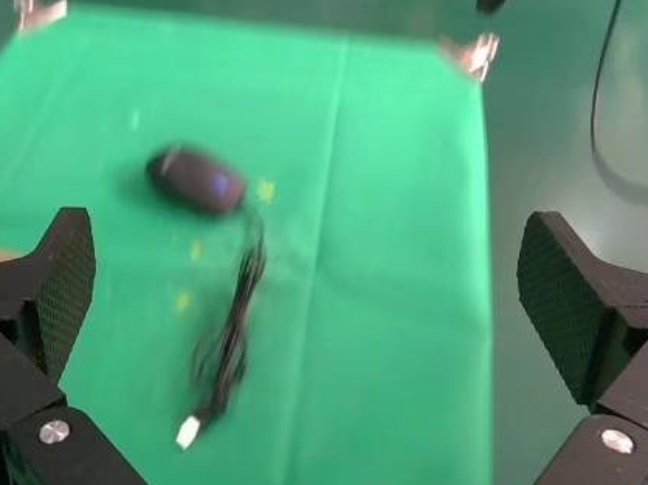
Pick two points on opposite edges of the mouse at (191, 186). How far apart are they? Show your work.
Actual size ~ 5.7 cm
Opposite edges: (183, 204), (208, 154)
Size in the image = sqrt((208 - 183)**2 + (204 - 154)**2) = 56 px
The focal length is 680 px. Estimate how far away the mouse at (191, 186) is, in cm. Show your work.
Distance = focal length * actual size / size in the image = 680 * 5.7 / 56 = 69.2 cm
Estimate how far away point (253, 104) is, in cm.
82.1
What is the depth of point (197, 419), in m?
0.54
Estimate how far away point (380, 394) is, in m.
0.56
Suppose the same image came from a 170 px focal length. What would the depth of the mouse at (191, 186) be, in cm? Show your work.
Distance = focal length * actual size / size in the image = 170 * 5.7 / 56 = 17.3 cm
